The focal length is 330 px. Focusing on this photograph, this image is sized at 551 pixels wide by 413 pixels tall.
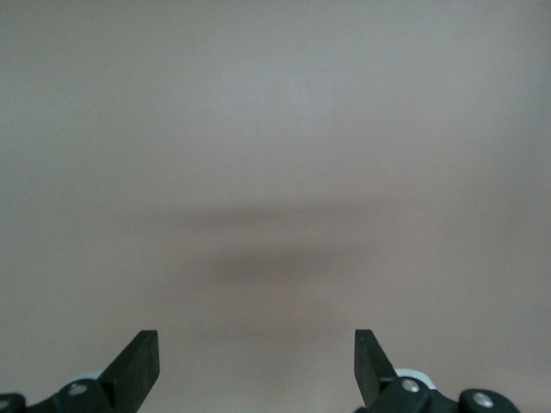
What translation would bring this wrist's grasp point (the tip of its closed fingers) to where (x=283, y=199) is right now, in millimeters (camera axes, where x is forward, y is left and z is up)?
(394, -19, 81)

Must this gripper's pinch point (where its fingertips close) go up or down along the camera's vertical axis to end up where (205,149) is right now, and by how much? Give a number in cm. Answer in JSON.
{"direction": "up", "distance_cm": 16.1}

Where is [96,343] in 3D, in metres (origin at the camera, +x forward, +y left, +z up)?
(0.603, 0.330, -0.243)

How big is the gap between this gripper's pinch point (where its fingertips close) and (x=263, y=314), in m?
0.45

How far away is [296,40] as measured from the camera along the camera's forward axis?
1.681 feet

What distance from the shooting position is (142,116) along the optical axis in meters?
0.53

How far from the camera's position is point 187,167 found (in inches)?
21.52

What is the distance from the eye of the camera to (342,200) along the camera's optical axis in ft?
1.84

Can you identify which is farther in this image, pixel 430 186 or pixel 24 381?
pixel 24 381

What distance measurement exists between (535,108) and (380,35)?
0.28 meters

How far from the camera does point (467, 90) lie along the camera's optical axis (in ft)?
1.74

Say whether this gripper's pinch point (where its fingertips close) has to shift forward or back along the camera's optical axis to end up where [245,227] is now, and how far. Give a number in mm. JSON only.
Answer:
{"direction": "forward", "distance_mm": 403}

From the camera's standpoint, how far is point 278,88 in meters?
0.53

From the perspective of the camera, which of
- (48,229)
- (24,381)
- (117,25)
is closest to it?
(117,25)

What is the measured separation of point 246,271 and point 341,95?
1.088ft

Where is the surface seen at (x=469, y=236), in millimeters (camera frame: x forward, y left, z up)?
(575, -332, -45)

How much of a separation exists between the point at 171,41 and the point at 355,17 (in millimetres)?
286

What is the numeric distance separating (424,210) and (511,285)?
0.716 feet

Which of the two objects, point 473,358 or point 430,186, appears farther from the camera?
point 473,358

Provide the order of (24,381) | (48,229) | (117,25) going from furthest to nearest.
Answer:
(24,381) > (48,229) > (117,25)

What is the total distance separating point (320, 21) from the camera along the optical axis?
508 mm

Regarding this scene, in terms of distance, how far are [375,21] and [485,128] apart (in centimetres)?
24.8

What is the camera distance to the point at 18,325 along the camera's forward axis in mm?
594

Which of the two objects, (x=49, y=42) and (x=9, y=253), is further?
(x=9, y=253)

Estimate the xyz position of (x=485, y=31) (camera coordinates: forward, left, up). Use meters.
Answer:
(0.514, -0.323, 0.278)

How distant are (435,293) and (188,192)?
46.8 cm

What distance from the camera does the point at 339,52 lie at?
1.695ft
